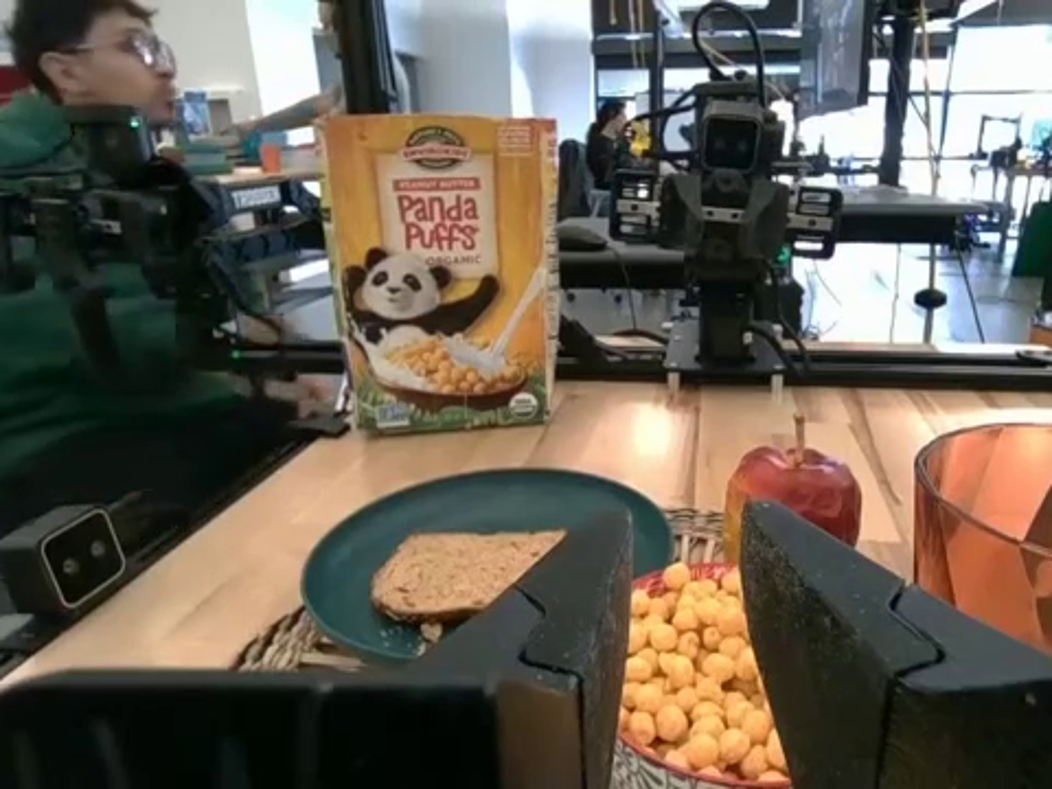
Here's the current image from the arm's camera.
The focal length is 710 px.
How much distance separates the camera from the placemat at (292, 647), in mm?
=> 357 mm
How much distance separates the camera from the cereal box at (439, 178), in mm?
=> 565 mm
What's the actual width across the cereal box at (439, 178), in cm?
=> 18.1 cm
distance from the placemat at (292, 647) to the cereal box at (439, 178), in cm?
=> 36.7 cm
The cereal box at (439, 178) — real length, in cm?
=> 25.8 cm
